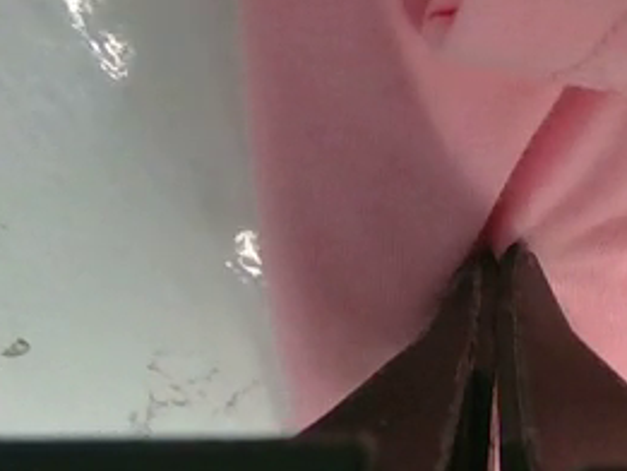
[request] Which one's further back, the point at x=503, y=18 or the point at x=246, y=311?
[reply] the point at x=246, y=311
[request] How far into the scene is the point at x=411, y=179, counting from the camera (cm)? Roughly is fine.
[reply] 14 centimetres
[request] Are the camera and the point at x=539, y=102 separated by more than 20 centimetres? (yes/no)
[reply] no
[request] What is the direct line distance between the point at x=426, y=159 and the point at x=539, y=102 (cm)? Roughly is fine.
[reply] 2 centimetres
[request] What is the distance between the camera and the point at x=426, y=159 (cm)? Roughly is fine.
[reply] 13 centimetres
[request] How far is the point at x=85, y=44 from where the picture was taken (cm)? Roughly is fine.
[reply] 13 centimetres
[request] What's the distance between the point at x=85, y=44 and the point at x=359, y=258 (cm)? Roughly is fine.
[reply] 5 centimetres
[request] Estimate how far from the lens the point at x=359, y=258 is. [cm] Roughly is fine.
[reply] 14 centimetres
